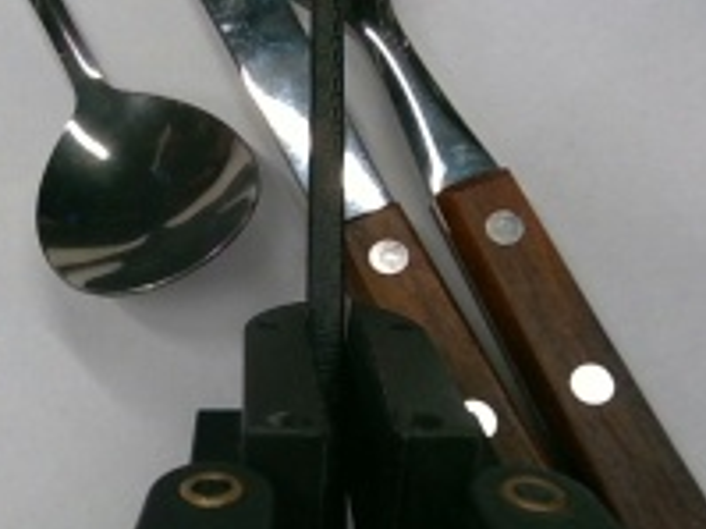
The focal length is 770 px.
**Question:** Distance of the point at (519, 402) from camera < 300 mm? (yes/no)
**Answer:** yes

**Question:** Tell me how far it is between the fork at (402, 58) and the thin black chopstick at (324, 111).
**Answer:** 33 mm

**Question:** How far is it from the point at (519, 402) over to the steel spoon at (143, 204)?
**Answer:** 65 mm

**Question:** What is the distance between the knife at (260, 44) and the point at (608, 388), measured point to point?
**Answer:** 83 mm

